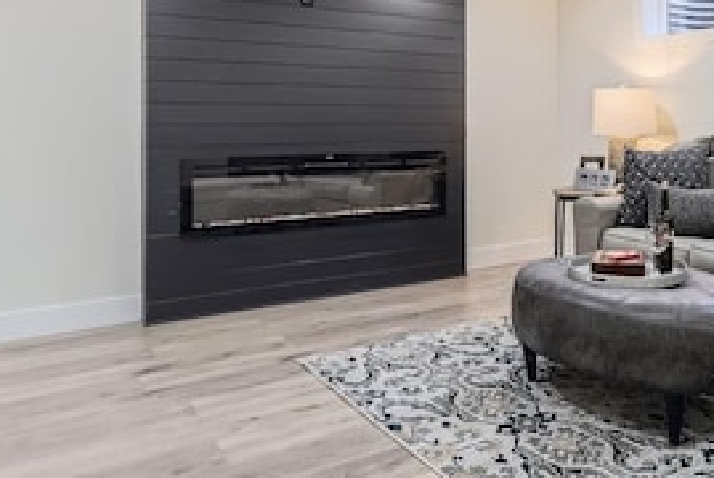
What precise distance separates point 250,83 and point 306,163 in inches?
23.6

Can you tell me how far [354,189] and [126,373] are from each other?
1814mm

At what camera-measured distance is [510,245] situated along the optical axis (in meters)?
5.61

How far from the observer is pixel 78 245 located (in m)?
4.37

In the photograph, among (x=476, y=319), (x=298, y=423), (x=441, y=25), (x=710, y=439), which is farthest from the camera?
(x=441, y=25)

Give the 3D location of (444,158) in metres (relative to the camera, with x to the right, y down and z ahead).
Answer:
(0.65, -0.59, 5.08)

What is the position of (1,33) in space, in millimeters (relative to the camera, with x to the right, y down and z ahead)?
(-1772, -1098, 4050)

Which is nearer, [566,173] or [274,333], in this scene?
[274,333]

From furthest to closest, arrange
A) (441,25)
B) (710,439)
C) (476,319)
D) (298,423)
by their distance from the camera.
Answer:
(441,25)
(476,319)
(298,423)
(710,439)

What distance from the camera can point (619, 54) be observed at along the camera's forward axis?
4842 mm

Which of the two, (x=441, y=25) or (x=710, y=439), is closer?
(x=710, y=439)

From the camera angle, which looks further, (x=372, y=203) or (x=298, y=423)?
(x=372, y=203)

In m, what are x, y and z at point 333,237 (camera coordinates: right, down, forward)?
(-0.11, -0.03, 4.80)

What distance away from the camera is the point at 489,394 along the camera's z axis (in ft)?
9.73

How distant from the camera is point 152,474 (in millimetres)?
2644

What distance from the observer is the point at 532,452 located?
246 centimetres

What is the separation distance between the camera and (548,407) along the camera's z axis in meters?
2.79

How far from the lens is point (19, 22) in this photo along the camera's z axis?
13.4 feet

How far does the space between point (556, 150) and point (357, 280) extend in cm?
200

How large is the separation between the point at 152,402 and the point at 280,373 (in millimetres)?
517

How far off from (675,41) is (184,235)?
3325 mm

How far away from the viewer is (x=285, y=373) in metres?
3.46

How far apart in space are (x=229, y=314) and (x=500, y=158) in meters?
2.27
